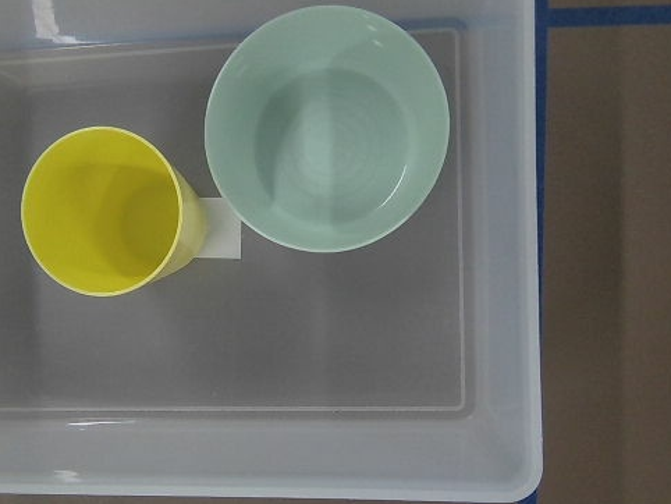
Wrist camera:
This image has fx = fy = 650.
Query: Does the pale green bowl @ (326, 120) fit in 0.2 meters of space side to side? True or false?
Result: true
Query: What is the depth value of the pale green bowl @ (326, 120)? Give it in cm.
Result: approx. 35.8 centimeters
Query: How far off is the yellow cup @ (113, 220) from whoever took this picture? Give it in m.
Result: approx. 0.364 meters
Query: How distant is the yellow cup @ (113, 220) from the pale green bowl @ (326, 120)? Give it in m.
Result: approx. 0.131 meters
